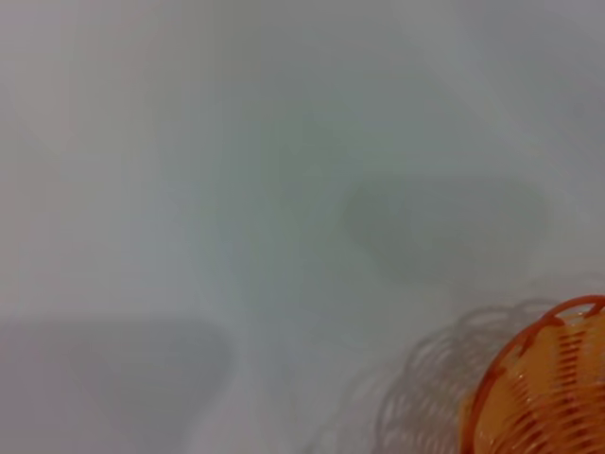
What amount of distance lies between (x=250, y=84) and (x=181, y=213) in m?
0.073

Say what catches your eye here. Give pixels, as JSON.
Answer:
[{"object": "basket", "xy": [548, 388]}]

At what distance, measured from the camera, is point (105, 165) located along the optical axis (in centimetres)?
22.5

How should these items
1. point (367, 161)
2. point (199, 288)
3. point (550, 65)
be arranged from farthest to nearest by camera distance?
point (550, 65) > point (367, 161) > point (199, 288)

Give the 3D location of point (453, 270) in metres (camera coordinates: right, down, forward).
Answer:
(0.066, 0.017, 0.244)

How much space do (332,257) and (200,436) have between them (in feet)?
0.275

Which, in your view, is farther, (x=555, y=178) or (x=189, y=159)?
(x=555, y=178)

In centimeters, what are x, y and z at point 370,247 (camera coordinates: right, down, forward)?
(3.1, 0.7, 23.8)

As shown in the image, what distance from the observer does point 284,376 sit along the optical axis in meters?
0.206

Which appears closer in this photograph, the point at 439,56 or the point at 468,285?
the point at 468,285

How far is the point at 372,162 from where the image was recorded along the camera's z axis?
0.259 metres

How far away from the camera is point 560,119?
306mm

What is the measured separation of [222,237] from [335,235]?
4.6 centimetres

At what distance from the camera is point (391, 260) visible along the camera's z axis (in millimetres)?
238

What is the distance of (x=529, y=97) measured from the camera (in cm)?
30.8

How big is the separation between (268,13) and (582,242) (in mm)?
186

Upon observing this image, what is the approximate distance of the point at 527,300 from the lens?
24.7 cm

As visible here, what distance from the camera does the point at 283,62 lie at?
273 mm
